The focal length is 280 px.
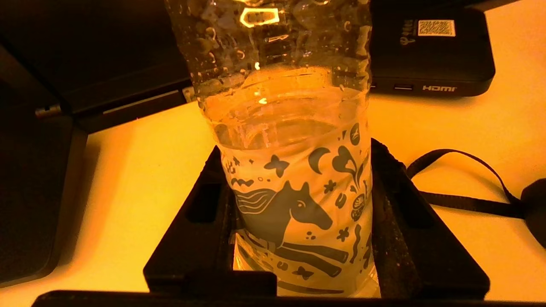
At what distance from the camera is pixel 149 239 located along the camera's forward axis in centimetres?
18.4

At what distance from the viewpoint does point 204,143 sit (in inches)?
9.02

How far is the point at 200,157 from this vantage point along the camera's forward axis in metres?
0.22

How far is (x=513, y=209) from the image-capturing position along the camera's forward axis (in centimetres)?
16.0

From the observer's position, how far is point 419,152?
0.636 feet

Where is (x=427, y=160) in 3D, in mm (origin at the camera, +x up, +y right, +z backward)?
(-4, 103, -185)

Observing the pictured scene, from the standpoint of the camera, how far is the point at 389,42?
0.753 ft

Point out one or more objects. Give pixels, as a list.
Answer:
- black HDMI box (430, 47)
- horse-print label (294, 201)

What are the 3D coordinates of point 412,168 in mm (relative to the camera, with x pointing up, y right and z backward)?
(-9, 93, -183)

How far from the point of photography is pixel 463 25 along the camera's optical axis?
0.748 ft

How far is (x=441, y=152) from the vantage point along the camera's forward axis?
187 millimetres
